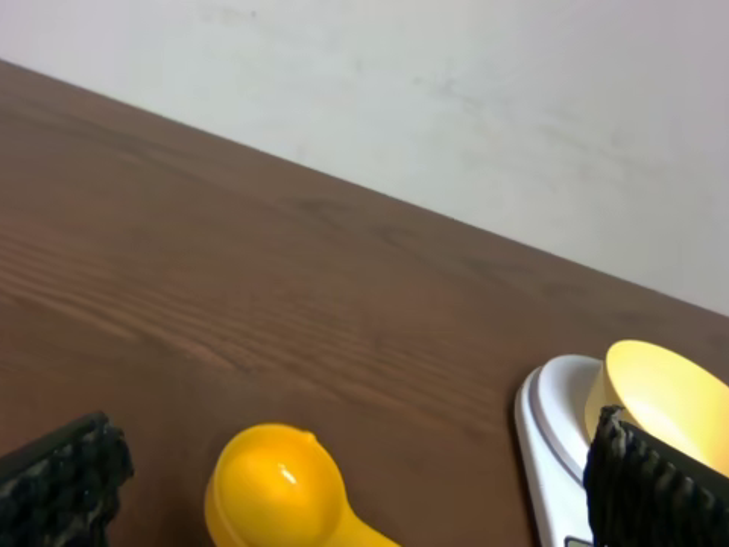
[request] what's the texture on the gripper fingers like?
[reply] The black fingers have a bumpy, ridged texture.
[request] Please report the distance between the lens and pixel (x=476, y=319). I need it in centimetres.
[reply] I'd say 45.5 cm.
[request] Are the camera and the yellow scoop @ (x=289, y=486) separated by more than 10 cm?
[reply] yes
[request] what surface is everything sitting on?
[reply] Everything is on a dark brown wooden tabletop.
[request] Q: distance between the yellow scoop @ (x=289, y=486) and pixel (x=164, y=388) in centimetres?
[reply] The distance is about 9.4 cm.
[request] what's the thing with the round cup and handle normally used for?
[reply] It's normally used for scooping up and measuring out ingredients.
